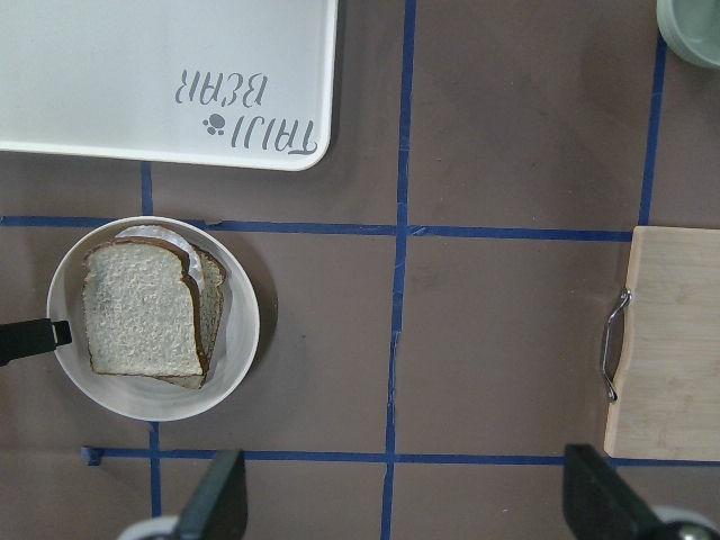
In the pointing direction, the distance still to close between the jaws and the plate at (x=143, y=398) is 34.3 cm.
In the pointing direction, the distance still to close between the jaws and the bread at (x=141, y=295) is 30.5 cm.
The side offset from the fingertips to the plate at (x=143, y=398) works out to 22.8 cm to the left.
The off-center distance of the bread at (x=141, y=295) from the gripper centerline is 20.9 cm to the left.
